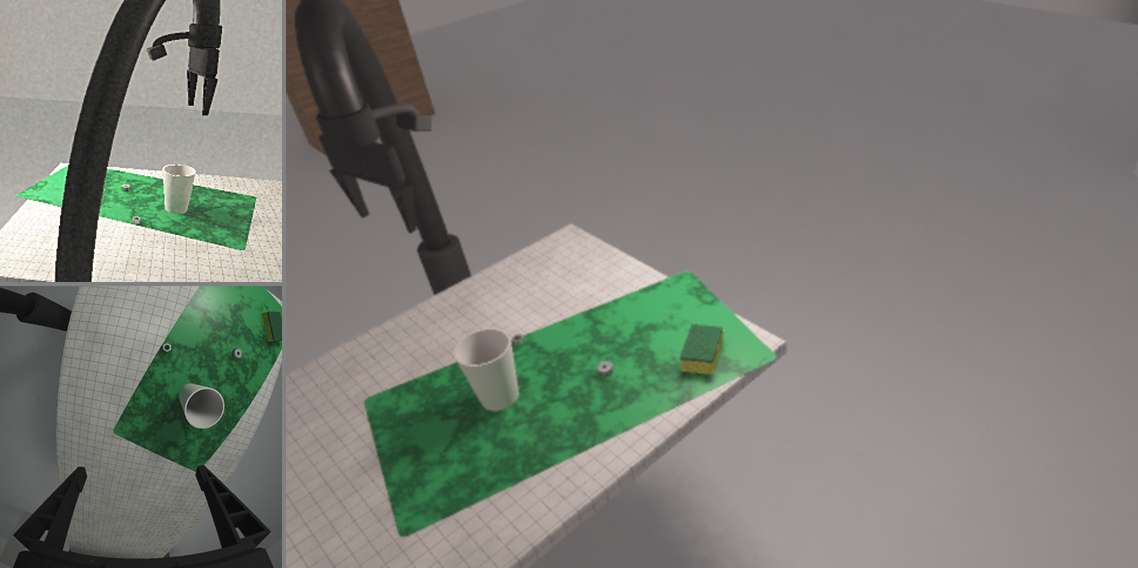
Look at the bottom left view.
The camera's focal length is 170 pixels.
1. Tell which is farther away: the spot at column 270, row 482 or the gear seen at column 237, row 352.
The spot at column 270, row 482 is the farther one.
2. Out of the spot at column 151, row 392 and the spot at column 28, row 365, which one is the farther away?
The spot at column 28, row 365, I'd say.
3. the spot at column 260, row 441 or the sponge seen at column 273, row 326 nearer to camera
Should be the sponge seen at column 273, row 326.
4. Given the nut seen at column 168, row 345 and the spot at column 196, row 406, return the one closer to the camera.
The nut seen at column 168, row 345 is closest.
